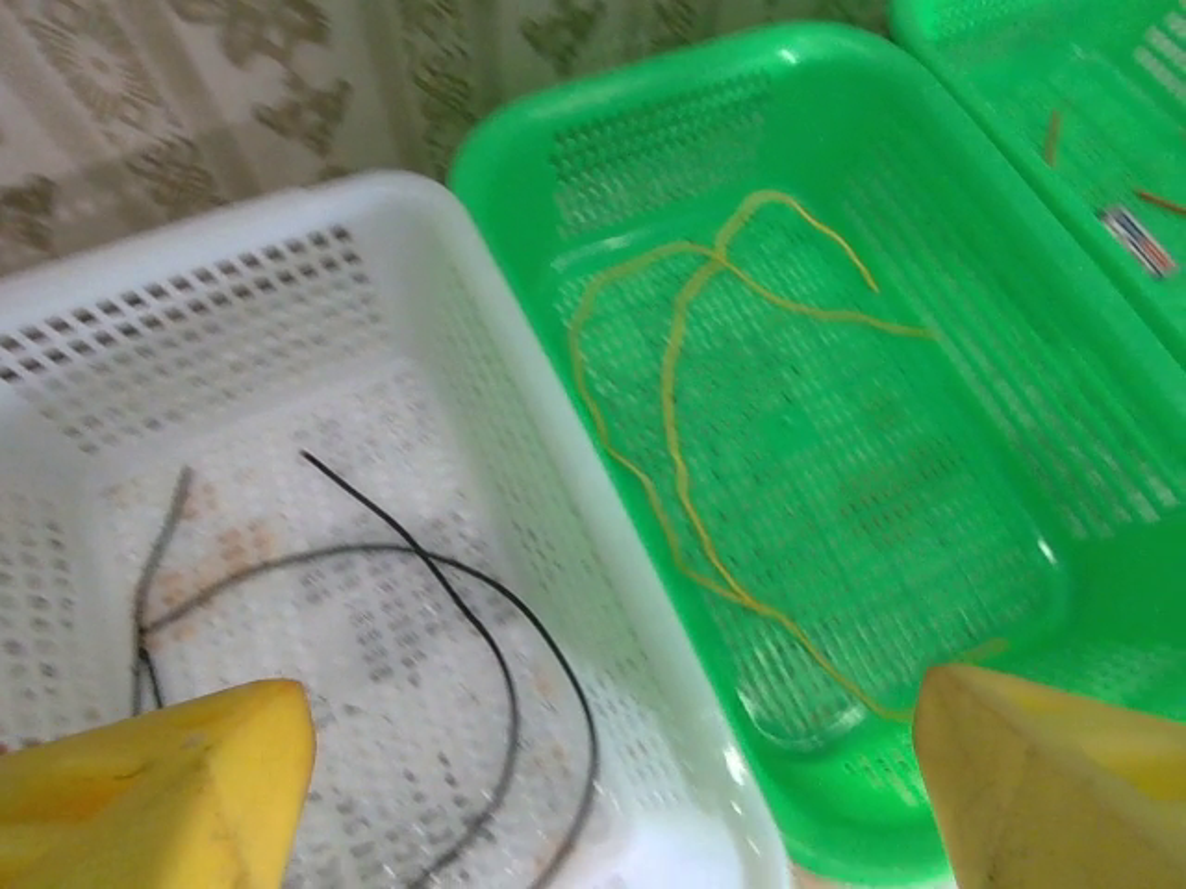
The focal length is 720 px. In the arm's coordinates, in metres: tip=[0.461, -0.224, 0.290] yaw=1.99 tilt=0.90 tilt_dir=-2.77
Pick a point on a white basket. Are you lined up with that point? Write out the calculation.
White basket: pixel (323, 319)
Going straight down, the gripper lands at: (579, 766)
Error right in the image ≈ -0.131 m
Error up in the image ≈ 0.209 m
Image right, in the arm's axes = (cos(yaw), sin(yaw)) = (cos(1.99), sin(1.99)) = (-0.407, 0.913)
Image up, in the arm's axes = (-sin(yaw), cos(yaw)) = (-0.913, -0.407)
Move = error right × image right + error up × image up = -0.131 × (-0.407, 0.913) + 0.209 × (-0.913, -0.407) = (-0.137, -0.205) m
Target = tip + move = (0.461, -0.224) + (-0.137, -0.205) = (0.324, -0.429) m
Length of the move = √((-0.137)² + (-0.205)²) = 0.247 m
Lined up (within 0.02 m)? 0.247 ≥ 0.02, so no
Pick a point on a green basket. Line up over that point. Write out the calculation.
Green basket: pixel (960, 489)
Going straight down, the gripper lands at: (579, 766)
Error right in the image ≈ 0.207 m
Error up in the image ≈ 0.135 m
Image right, in the arm's axes = (cos(yaw), sin(yaw)) = (cos(1.99), sin(1.99)) = (-0.407, 0.913)
Image up, in the arm's axes = (-sin(yaw), cos(yaw)) = (-0.913, -0.407)
Move = error right × image right + error up × image up = 0.207 × (-0.407, 0.913) + 0.135 × (-0.913, -0.407) = (-0.208, 0.134) m
Target = tip + move = (0.461, -0.224) + (-0.208, 0.134) = (0.253, -0.090) m
Length of the move = √((-0.208)² + 0.134²) = 0.247 m
Lined up before the move (within 0.02 m)? 0.247 ≥ 0.02, so no
